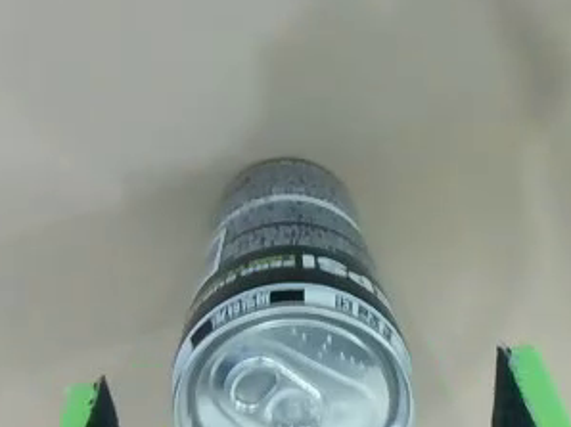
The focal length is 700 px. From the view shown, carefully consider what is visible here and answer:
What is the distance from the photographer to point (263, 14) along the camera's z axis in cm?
25.3

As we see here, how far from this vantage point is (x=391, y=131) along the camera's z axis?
0.879 ft

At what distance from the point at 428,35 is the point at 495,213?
0.079 meters

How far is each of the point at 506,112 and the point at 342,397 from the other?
0.488 ft

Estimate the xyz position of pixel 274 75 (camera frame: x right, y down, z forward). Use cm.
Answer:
(-0.4, -5.2, 26.0)

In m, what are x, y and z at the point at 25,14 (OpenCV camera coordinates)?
(-0.102, -0.077, 0.251)

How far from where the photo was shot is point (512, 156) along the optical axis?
27.2 cm

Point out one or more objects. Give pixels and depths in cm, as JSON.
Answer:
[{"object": "can", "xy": [290, 336], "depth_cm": 16.8}]

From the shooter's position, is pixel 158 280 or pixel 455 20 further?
pixel 158 280

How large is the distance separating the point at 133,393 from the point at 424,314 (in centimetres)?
13.4

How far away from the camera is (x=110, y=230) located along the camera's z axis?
27.8cm

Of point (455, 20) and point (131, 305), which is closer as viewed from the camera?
point (455, 20)

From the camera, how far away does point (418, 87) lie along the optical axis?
0.263m

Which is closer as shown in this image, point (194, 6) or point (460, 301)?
point (194, 6)

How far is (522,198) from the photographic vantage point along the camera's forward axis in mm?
278

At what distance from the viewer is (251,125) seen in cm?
26.6

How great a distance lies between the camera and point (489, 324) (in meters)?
0.295

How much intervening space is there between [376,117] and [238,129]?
5.4cm
